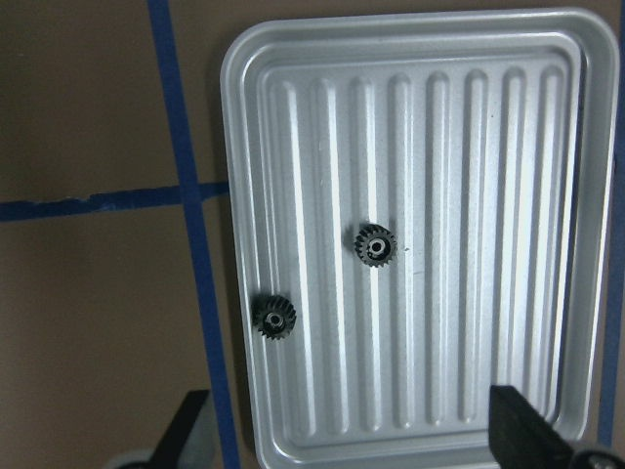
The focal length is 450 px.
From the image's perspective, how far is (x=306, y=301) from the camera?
0.848ft

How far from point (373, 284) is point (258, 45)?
141 millimetres

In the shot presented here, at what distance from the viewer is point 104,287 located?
25.1 centimetres

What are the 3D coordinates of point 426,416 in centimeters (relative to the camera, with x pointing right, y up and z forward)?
(6.9, -11.2, 28.0)

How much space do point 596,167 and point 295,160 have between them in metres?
0.165

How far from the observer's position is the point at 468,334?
270mm

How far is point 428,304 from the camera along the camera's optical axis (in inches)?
10.37

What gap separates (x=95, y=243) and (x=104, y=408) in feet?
0.331

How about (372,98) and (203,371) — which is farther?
(203,371)

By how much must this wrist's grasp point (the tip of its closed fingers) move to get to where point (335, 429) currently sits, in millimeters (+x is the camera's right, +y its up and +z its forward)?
(1, -61, 117)

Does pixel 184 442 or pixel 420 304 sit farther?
pixel 420 304

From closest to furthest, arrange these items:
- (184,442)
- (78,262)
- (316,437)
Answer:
(184,442)
(78,262)
(316,437)

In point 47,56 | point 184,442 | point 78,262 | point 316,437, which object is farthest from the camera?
point 316,437

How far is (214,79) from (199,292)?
0.377 feet

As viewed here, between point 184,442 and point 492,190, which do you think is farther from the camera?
point 492,190

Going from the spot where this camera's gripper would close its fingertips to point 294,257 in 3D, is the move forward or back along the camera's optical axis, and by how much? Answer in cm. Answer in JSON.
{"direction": "forward", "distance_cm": 9.2}

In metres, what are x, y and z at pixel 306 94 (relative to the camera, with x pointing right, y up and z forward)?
(-0.004, 0.072, 0.233)

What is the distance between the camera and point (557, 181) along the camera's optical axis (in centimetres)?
25.2

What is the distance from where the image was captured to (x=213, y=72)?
0.752ft

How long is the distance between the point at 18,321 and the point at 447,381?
0.823ft

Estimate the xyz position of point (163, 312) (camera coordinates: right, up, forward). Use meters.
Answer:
(-0.085, -0.044, 0.257)

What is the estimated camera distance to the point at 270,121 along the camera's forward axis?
23.4 centimetres

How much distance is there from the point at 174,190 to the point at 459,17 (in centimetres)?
16.9

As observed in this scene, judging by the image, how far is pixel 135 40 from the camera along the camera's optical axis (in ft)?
0.733

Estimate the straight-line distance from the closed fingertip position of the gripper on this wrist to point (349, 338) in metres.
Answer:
0.105

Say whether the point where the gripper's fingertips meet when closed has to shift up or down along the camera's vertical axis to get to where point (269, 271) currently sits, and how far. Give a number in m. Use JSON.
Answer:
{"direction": "up", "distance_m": 0.037}

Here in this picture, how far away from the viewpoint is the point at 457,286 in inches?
10.32
